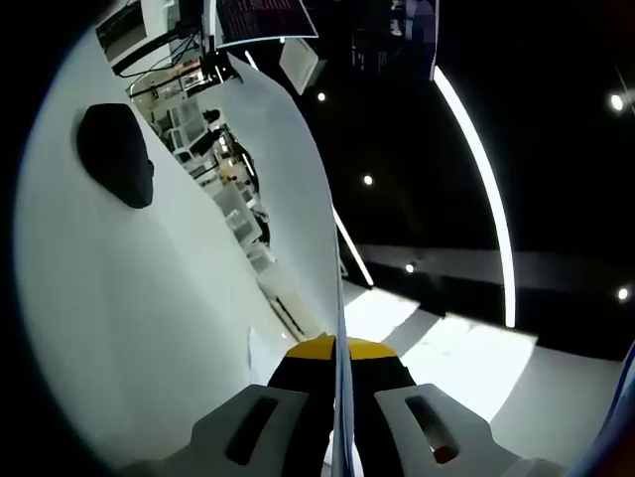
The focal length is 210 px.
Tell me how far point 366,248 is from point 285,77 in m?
3.897

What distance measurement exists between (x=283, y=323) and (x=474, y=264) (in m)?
2.499

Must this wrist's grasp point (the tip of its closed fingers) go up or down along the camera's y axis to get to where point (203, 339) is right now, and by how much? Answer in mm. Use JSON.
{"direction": "down", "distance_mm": 39}

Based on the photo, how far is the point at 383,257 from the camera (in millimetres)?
4068

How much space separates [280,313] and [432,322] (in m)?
3.197

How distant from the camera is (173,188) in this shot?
0.279 metres

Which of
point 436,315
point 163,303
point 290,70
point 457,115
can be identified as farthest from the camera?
point 436,315

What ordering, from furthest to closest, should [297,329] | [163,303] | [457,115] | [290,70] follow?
1. [290,70]
2. [457,115]
3. [297,329]
4. [163,303]

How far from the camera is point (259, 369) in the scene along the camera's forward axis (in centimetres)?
21.8

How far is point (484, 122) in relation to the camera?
133.8 cm

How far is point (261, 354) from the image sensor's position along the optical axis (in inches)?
10.59

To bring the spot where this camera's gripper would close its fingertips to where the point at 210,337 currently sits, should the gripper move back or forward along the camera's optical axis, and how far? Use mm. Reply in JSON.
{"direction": "forward", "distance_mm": 37}

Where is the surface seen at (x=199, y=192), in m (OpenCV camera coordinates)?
(-0.426, -0.147, 0.545)

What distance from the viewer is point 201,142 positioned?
2131 millimetres

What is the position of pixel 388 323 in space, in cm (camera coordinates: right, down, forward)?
(98.3, 156.6, 361.3)

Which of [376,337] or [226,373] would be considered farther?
[376,337]

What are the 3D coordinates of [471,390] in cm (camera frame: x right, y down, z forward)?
(160.5, 177.5, 159.0)

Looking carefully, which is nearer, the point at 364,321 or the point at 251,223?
the point at 251,223

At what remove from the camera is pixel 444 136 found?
5.888 ft

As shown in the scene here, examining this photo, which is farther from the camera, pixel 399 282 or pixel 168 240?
pixel 399 282

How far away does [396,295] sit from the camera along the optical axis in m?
4.410

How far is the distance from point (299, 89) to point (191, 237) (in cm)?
342.5

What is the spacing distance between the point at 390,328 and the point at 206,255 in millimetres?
3720

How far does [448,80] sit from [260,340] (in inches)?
76.77

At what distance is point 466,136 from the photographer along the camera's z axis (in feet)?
4.294

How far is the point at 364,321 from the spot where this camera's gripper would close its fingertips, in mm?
4181

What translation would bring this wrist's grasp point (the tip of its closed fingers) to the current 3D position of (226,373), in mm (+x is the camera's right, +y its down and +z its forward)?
(-95, 68, 15)
